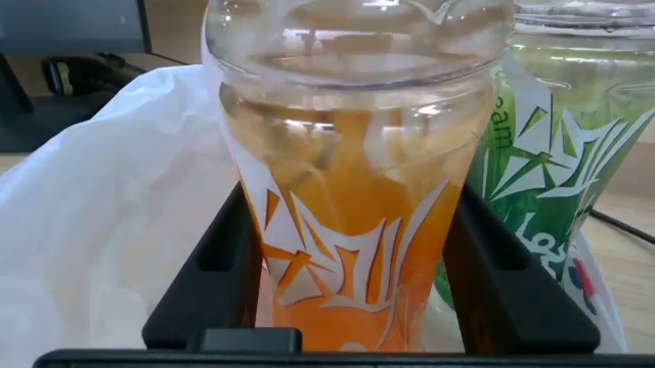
Q1. distance camera the green-label bottle at pixel x=553, y=174
Measure in cm.
A1. 12.9 centimeters

Q2. distance camera the spot at pixel x=79, y=221
Measure in cm.
A2. 14.8 centimeters

Q3. distance camera the spot at pixel x=513, y=166
Measure in cm.
A3. 13.6 centimeters

Q4. distance camera the spot at pixel x=562, y=260
Measure in cm.
A4. 15.3 centimeters

Q5. distance camera the spot at pixel x=219, y=290
Measure in cm.
A5. 7.5 centimeters

Q6. distance camera the spot at pixel x=95, y=324
Measure in cm.
A6. 15.5 centimeters

Q7. Is the spot at pixel x=19, y=184 set back farther from the camera than the spot at pixel x=588, y=230?
A7. nope

Q8. Estimate the true distance between the spot at pixel x=513, y=166 and the spot at pixel x=79, y=221. Measure in cm.
A8. 18.9 centimeters

